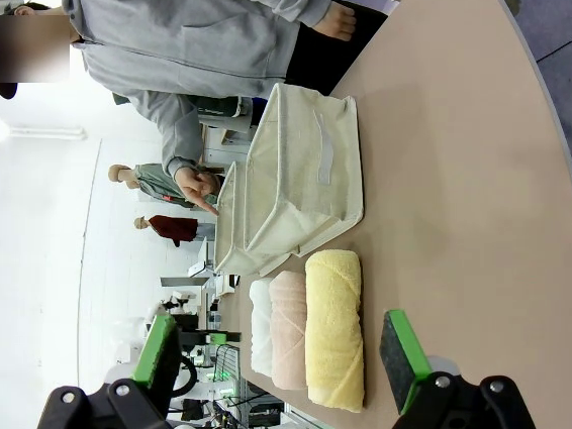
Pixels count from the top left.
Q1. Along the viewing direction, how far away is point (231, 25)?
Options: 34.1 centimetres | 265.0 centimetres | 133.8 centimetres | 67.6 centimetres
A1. 67.6 centimetres

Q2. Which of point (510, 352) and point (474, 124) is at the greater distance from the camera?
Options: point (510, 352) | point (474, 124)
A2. point (474, 124)

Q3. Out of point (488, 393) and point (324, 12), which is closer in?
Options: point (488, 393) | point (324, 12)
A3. point (488, 393)

